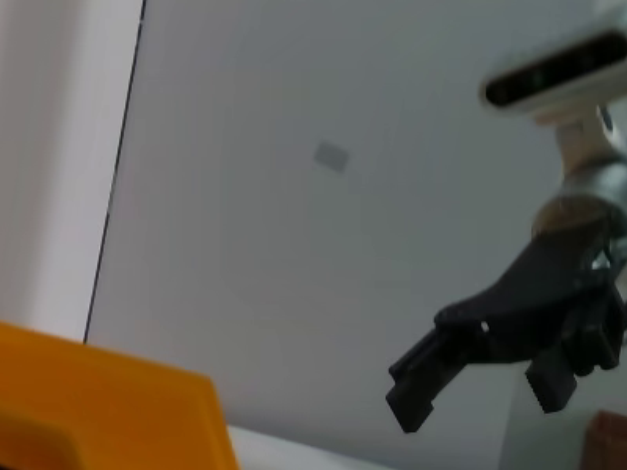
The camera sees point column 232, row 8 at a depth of 33.5 inches.
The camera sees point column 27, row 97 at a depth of 28.0 inches.
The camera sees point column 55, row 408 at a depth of 21.9 inches.
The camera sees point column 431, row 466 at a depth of 34.1 inches.
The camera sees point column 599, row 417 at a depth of 118.3 inches.
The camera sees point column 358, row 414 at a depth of 34.2 inches.
